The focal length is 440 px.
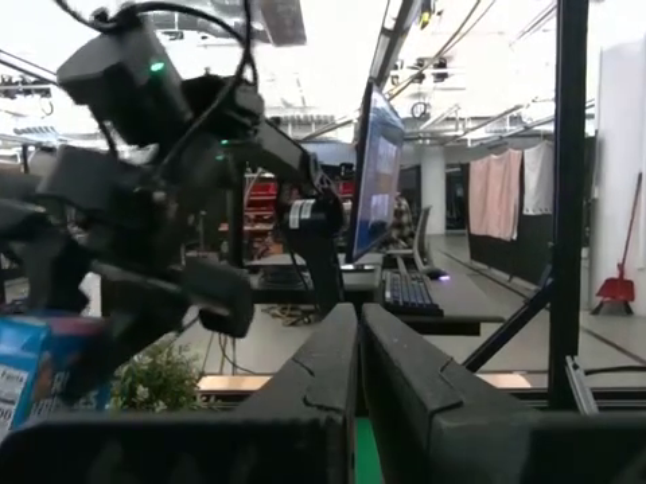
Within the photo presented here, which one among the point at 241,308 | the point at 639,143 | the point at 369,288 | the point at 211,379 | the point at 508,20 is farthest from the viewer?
the point at 508,20

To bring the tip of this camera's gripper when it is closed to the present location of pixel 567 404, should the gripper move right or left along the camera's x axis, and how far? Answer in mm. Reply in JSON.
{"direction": "right", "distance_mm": 399}

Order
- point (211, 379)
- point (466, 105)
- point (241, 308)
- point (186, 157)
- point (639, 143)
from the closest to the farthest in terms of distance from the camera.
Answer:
point (241, 308), point (186, 157), point (211, 379), point (639, 143), point (466, 105)

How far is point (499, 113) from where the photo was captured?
506.5 centimetres

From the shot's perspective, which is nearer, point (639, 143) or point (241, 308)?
point (241, 308)

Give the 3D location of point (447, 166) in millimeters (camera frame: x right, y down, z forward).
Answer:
(1525, -932, 5375)

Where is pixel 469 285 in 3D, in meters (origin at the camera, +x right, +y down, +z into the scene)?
(0.499, 0.150, 1.496)

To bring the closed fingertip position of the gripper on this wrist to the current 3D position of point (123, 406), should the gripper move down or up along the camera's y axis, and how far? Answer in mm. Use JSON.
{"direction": "down", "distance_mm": 148}

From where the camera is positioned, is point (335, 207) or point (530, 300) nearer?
point (335, 207)

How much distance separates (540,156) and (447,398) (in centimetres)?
518.1

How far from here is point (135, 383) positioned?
45.1 cm

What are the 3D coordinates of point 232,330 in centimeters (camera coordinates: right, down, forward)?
(-5.9, 5.8, 28.4)

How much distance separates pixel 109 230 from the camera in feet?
0.896

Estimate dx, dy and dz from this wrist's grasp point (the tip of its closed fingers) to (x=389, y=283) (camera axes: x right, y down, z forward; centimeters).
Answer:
(20.5, 11.2, 130.0)

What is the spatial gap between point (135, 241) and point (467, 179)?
5.659 metres

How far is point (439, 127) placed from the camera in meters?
5.202

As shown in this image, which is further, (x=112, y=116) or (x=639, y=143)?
(x=639, y=143)

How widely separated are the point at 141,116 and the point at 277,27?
3.894m

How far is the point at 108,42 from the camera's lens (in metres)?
0.277

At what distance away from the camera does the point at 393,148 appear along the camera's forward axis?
1.323 m

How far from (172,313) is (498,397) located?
247 mm

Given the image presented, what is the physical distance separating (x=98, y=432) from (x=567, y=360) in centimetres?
83.1

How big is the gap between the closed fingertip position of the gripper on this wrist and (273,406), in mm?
53

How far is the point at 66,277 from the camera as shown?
0.277 m

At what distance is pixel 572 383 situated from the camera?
2.323 ft

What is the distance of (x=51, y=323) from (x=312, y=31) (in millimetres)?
4355

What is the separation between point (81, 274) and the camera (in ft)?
0.942
